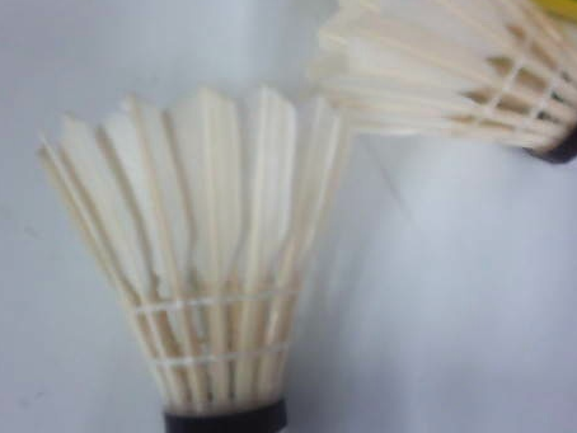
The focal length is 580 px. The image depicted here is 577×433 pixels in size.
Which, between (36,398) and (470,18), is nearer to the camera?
(470,18)

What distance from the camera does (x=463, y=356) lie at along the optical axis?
0.467 feet

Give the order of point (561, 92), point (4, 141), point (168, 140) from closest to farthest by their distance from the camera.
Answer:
point (168, 140) → point (561, 92) → point (4, 141)

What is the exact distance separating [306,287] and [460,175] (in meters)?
0.05

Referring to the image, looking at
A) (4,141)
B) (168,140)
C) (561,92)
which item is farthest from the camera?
(4,141)

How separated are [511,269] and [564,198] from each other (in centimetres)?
2.5

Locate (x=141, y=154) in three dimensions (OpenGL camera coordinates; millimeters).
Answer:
(-26, 11, -101)

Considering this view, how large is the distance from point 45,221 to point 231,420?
0.08m

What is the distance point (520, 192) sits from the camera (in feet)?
0.51

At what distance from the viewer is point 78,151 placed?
107mm

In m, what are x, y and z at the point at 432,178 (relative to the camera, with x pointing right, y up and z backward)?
(0.039, 0.010, -0.156)

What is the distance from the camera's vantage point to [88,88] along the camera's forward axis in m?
0.16

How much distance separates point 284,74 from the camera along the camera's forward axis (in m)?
0.16

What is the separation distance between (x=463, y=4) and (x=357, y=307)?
0.239ft

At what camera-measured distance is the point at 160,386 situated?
0.390 feet

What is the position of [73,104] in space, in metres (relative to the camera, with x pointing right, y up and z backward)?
(-0.060, 0.031, -0.160)

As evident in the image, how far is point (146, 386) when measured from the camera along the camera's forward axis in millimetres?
138

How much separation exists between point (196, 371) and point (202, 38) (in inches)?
3.91

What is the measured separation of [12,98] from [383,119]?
0.342 ft

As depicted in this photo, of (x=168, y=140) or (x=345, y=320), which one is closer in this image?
(x=168, y=140)

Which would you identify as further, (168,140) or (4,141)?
(4,141)

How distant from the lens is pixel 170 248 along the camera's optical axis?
102 millimetres

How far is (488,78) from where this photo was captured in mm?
123
